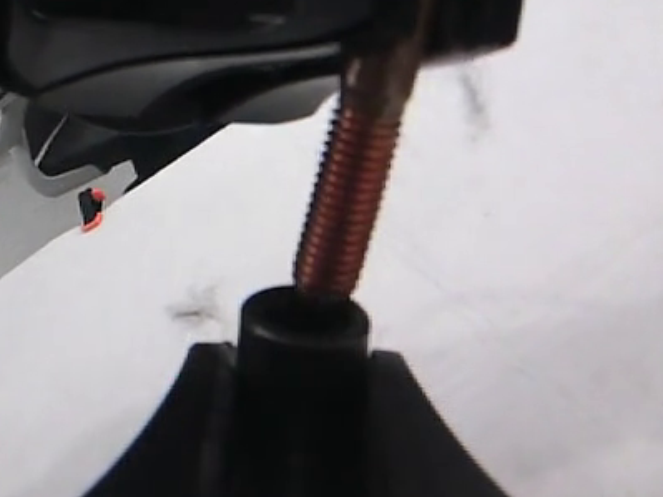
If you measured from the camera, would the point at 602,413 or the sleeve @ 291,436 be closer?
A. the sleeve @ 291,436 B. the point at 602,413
A. the sleeve @ 291,436

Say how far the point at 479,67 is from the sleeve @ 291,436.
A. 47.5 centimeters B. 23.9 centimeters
A. 47.5 centimeters

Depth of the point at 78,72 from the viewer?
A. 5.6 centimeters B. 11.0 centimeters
B. 11.0 centimeters

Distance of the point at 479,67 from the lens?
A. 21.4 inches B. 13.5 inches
A. 21.4 inches

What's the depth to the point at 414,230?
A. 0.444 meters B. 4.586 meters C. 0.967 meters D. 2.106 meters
A. 0.444 meters

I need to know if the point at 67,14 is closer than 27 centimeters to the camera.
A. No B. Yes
B. Yes

